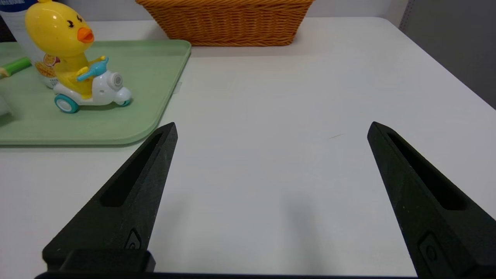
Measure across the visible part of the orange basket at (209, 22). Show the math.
Real span ≈ 23.9 cm
Edge pixels: (157, 23), (300, 23)
Span in the image = 300 - 157 = 143 px
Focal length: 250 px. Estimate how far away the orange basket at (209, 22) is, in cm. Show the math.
Distance from the camera = focal length · real span / span in the image = 250 · 23.9 / 143 = 41.8 cm
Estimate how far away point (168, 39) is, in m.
0.481
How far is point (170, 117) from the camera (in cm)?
30.1
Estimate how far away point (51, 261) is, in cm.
5.9
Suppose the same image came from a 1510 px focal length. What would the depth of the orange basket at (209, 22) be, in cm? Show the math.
Distance from the camera = focal length · real span / span in the image = 1510 · 23.9 / 143 = 252.4 cm
